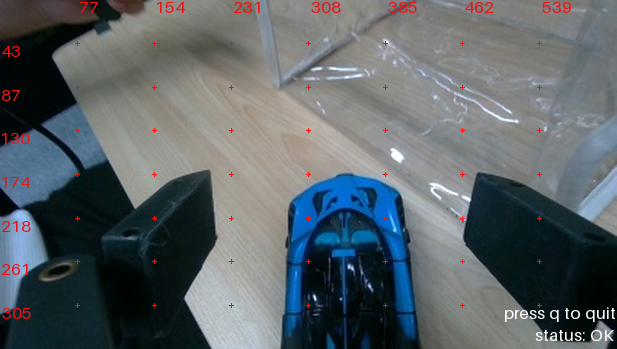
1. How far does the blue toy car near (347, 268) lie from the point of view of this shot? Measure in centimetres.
15.0 cm
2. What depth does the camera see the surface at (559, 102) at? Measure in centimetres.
22.3 cm
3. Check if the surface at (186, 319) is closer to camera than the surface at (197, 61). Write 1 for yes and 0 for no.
1
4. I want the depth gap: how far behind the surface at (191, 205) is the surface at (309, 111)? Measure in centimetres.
19.1 cm
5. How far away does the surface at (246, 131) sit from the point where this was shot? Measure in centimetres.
27.3 cm
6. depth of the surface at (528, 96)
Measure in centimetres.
23.1 cm
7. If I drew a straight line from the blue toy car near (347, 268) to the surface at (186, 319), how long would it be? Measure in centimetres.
10.5 cm
